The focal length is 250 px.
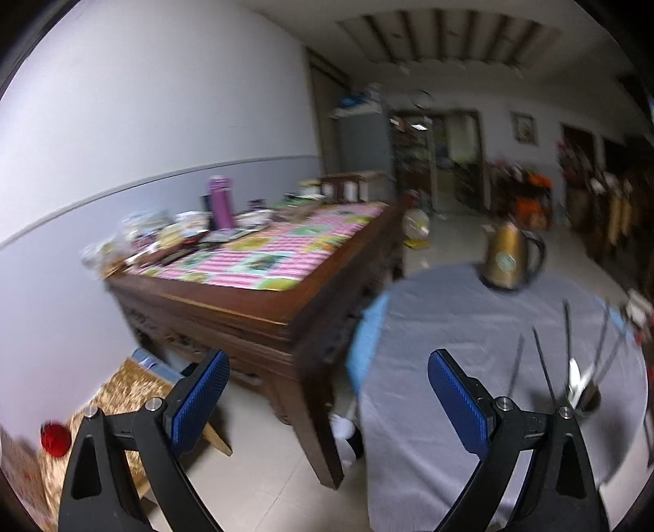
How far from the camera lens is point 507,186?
10.542 feet

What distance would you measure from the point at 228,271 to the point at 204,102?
132.1 cm

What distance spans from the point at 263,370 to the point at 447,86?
5181 millimetres

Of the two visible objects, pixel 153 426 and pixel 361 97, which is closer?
pixel 153 426

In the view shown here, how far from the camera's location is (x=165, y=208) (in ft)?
3.388

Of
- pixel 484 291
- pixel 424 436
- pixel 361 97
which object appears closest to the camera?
pixel 424 436

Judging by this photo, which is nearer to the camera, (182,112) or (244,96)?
(182,112)

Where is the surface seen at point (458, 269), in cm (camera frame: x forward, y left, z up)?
(81.7, -47.7, 4.0)

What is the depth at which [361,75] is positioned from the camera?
3.231 metres

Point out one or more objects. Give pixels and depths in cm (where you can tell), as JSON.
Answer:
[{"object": "cushioned low seat", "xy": [123, 389], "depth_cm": 70.2}, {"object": "round table", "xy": [470, 324], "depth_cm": 54.7}, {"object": "dark wooden table", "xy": [262, 303], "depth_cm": 37.4}, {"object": "holder", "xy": [588, 399]}]

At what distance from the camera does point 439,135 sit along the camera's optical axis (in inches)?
155.73

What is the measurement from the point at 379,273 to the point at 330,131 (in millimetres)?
2677

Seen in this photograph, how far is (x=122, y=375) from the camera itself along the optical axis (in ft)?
2.508

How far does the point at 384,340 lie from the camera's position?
0.552 m

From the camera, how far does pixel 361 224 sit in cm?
73.3

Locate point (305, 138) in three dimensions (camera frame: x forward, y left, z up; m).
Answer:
(2.217, 0.205, 1.417)

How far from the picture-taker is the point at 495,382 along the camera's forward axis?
14.84 inches

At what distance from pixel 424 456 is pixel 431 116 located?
16.748 feet
